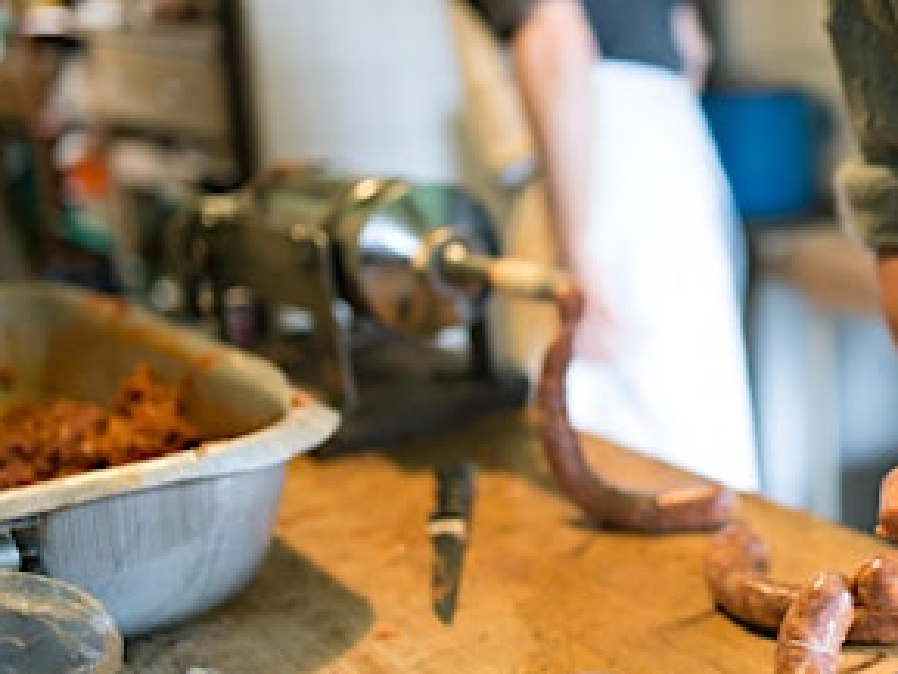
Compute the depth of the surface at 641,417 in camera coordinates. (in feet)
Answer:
9.4
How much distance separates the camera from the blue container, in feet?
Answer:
12.3
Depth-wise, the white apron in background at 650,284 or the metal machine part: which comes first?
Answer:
metal machine part
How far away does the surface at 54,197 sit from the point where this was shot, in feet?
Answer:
14.5
